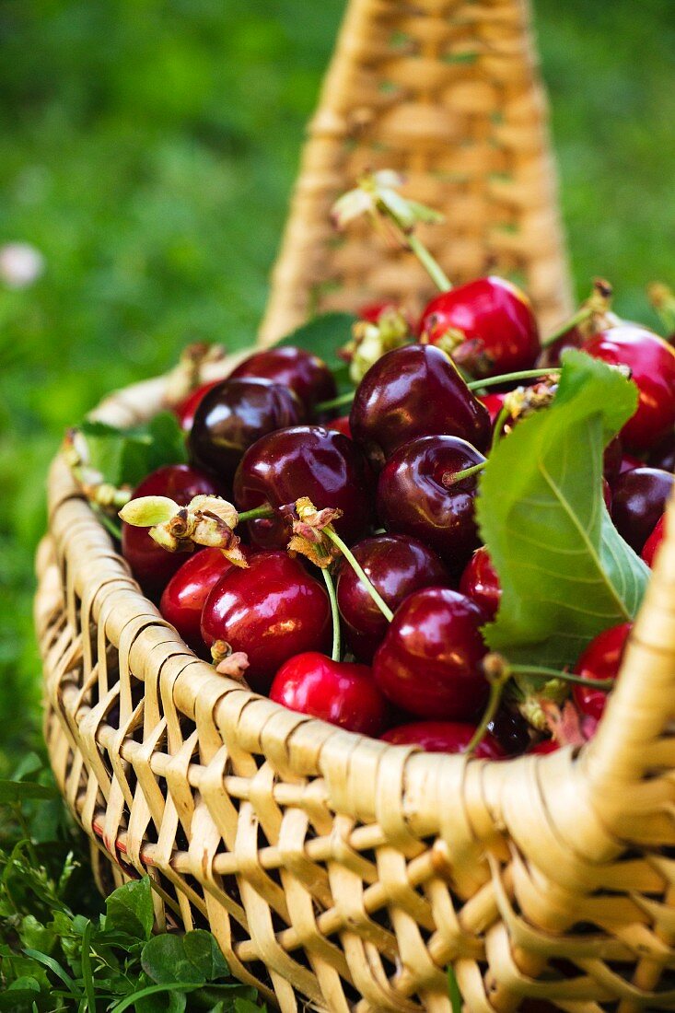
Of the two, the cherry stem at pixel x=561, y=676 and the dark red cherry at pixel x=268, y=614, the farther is the dark red cherry.
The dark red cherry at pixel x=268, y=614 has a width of 27 mm.
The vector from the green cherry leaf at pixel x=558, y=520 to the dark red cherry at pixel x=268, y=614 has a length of 66 mm.
